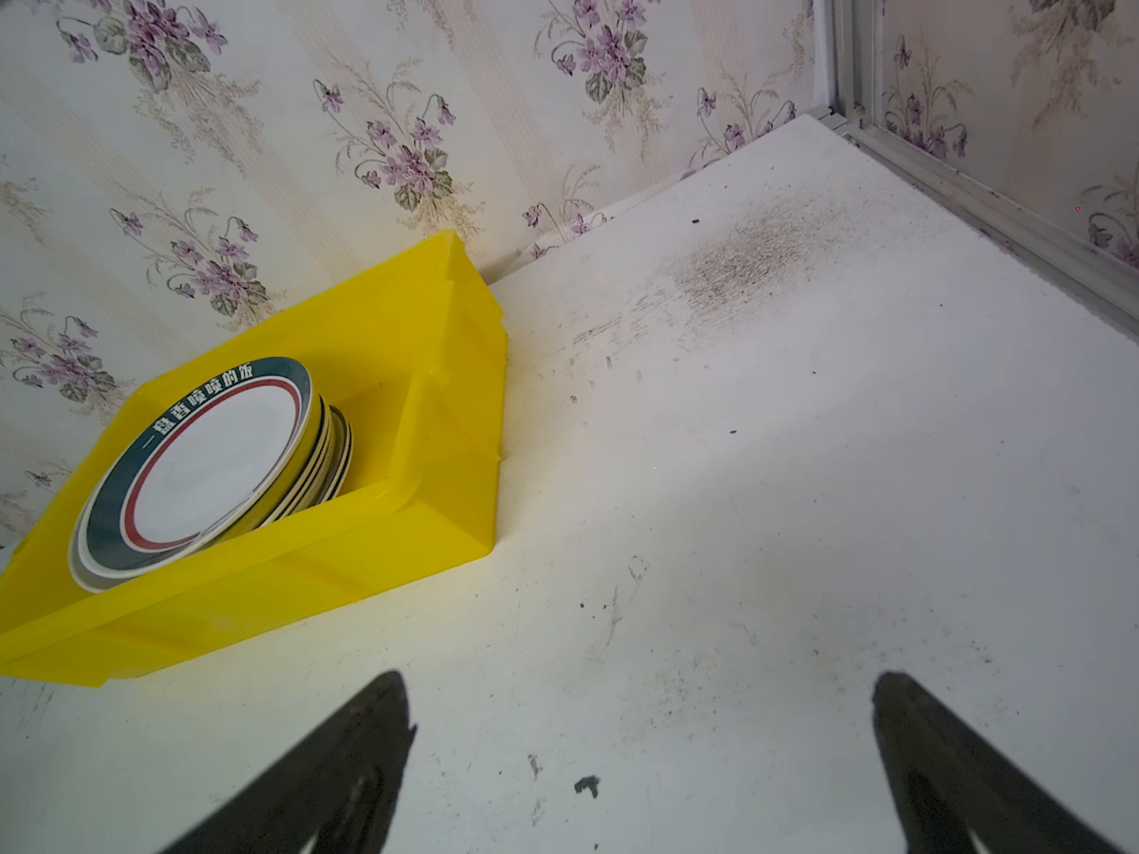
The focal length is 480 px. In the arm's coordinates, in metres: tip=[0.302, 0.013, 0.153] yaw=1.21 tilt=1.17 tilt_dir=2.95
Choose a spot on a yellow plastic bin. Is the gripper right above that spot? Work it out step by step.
Yellow plastic bin: at (402, 342)
Spot straight below the gripper: (759, 767)
Gap right in the picture: about -0.269 m
Gap up in the picture: about 0.313 m
Picture right, in the arm's axes = (cos(yaw), sin(yaw)) = (cos(1.21), sin(1.21)) = (0.353, 0.936)
Picture up, in the arm's axes = (-sin(yaw), cos(yaw)) = (-0.936, 0.353)
Move = gap right * picture right + gap up * picture up = -0.269 * (0.353, 0.936) + 0.313 * (-0.936, 0.353) = (-0.388, -0.141) m
New position = tip + move = (0.302, 0.013) + (-0.388, -0.141) = (-0.086, -0.128) m
Distance to move = sqrt((-0.388)^2 + (-0.141)^2) = 0.413 m
Lined up (within 0.02 m)? 0.413 >= 0.02, so no
